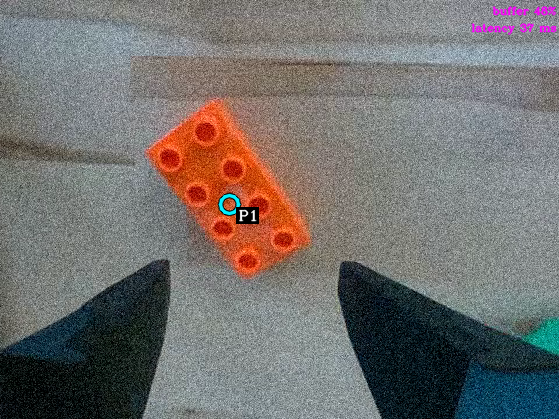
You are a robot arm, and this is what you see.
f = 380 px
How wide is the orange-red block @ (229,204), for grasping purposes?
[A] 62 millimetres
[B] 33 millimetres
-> [B] 33 millimetres
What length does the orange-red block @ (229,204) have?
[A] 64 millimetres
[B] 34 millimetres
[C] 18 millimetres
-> [A] 64 millimetres
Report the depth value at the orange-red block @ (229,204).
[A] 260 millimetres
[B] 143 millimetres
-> [B] 143 millimetres
